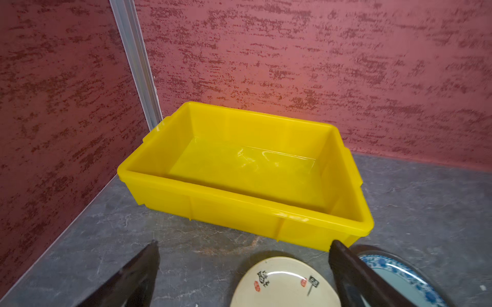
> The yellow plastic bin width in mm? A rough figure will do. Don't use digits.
two hundred forty millimetres
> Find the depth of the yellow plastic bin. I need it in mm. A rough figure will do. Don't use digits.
three hundred ninety-three millimetres
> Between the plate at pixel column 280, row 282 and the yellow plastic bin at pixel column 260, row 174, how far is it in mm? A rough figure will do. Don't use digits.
one hundred ninety-four millimetres
